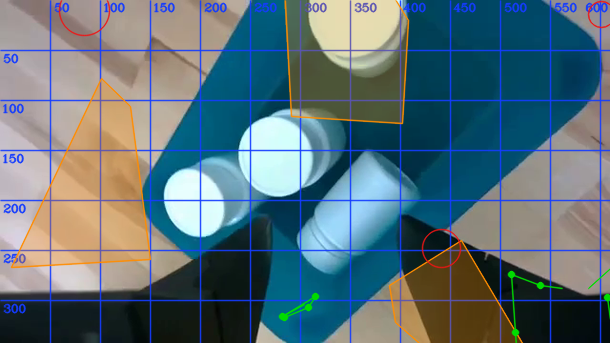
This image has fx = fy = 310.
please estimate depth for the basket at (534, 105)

I'd estimate 175 millimeters.

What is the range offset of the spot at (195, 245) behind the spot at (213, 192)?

Close to 96 millimeters.

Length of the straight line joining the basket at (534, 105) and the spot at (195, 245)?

Around 254 millimeters.

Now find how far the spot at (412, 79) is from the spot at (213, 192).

Estimated: 134 millimeters.

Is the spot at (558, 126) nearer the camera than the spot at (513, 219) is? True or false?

True.

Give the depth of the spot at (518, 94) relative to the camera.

About 177 millimeters.

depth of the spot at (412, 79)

Estimated at 187 millimeters.

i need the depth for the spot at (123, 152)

257 millimeters, roughly.

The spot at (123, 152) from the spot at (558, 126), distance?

Approximately 308 millimeters.

